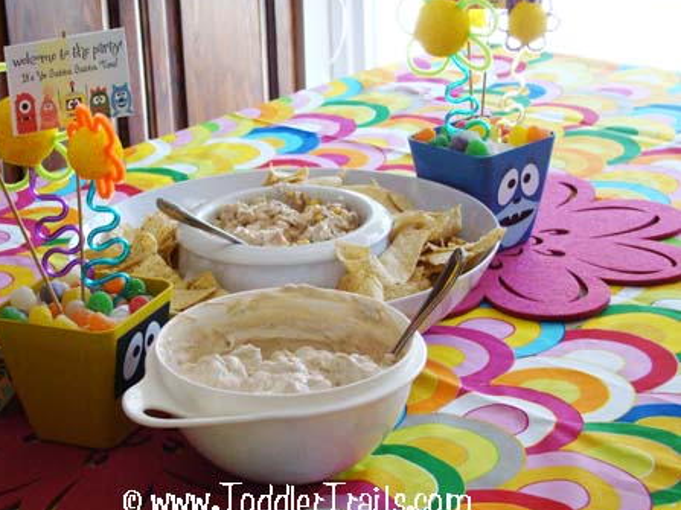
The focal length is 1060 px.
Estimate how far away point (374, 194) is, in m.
1.319
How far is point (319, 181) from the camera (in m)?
1.345
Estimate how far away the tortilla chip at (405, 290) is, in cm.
108.6
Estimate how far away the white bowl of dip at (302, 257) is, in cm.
111.4
